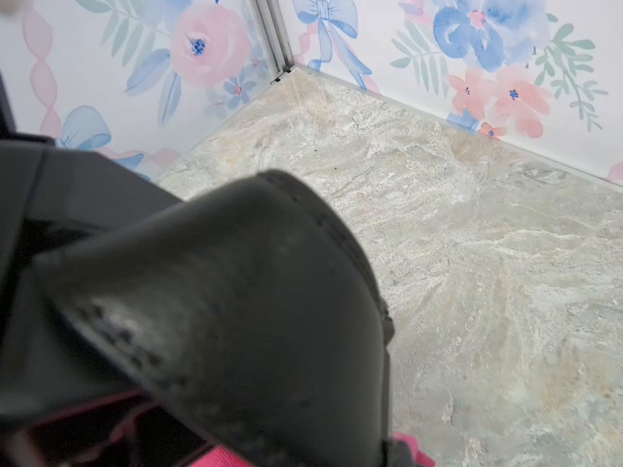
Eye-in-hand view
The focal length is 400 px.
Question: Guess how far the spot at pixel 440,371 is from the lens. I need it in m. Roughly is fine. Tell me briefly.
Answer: Somewhere near 0.37 m.

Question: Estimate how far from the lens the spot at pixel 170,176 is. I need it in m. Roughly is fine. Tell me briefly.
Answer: It's about 0.64 m away.

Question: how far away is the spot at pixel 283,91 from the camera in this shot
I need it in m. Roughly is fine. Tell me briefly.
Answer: The spot at pixel 283,91 sits about 0.71 m away.

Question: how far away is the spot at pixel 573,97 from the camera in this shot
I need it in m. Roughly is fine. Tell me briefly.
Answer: It's 0.43 m away.

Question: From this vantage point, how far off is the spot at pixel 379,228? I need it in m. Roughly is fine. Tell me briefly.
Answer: Close to 0.49 m.

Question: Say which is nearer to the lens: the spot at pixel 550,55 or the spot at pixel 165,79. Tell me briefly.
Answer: Should be the spot at pixel 550,55.

